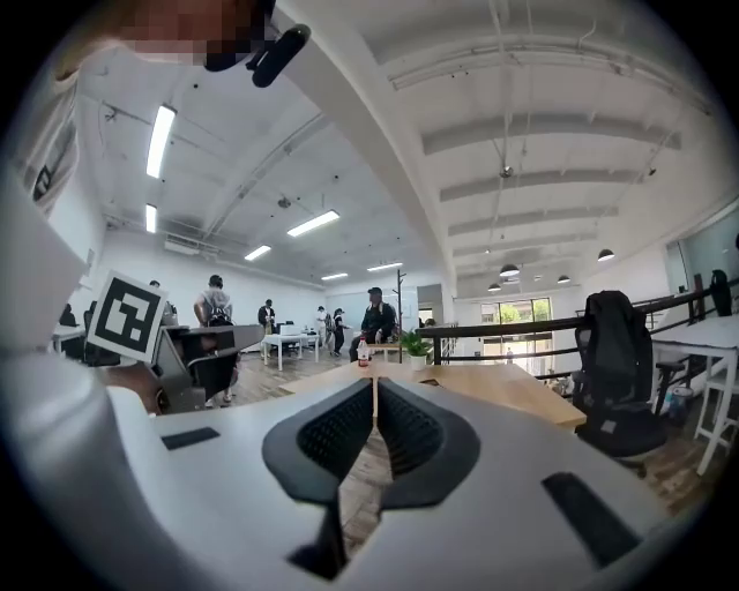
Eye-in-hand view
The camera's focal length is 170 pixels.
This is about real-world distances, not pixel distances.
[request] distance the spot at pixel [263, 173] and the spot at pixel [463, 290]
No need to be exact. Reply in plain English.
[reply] The actual distance between the spot at pixel [263, 173] and the spot at pixel [463, 290] is close to 7.2m.
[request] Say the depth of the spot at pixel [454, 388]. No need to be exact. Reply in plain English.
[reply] Seen from the camera, the spot at pixel [454, 388] lies at a depth of 0.8m.
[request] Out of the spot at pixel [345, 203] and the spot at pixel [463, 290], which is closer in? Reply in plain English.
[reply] Depth-wise, of the spot at pixel [345, 203] and the spot at pixel [463, 290], the nearer is the spot at pixel [345, 203].
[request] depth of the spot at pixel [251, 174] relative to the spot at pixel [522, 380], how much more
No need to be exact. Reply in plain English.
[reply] How much farther the spot at pixel [251, 174] is than the spot at pixel [522, 380] from the camera: 1.6m.
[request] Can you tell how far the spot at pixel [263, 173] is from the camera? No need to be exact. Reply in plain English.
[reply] In this image, the depth of the spot at pixel [263, 173] is roughly 2.4m.
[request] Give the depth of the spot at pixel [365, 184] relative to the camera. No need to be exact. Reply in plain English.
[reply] From the viewpoint of this photo, the spot at pixel [365, 184] is 3.3m away.
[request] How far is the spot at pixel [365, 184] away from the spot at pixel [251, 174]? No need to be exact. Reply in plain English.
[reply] The estimated distance from the spot at pixel [251, 174] to the spot at pixel [365, 184] is 2.2m.
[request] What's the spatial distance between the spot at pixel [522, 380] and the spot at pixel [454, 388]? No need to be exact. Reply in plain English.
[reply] The vector from the spot at pixel [522, 380] to the spot at pixel [454, 388] has a length of 0.4m.
